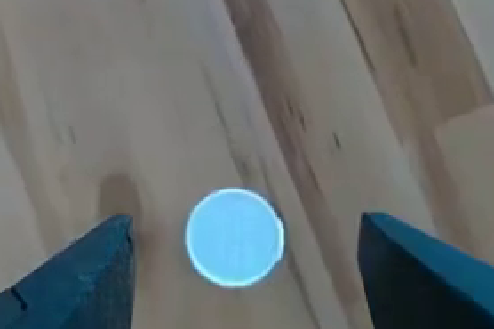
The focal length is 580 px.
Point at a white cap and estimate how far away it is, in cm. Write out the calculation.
Location: (235, 228)
Edge pixels: (185, 238), (283, 238)
Apparent size = 283 − 185 = 98 px
Actual size ≈ 2.6 cm
Distance from the camera = focal length × actual size ÷ apparent size = 580 × 2.6 ÷ 98 = 15.4 cm
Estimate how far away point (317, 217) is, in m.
0.21
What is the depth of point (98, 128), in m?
0.22
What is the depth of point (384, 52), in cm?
22.7
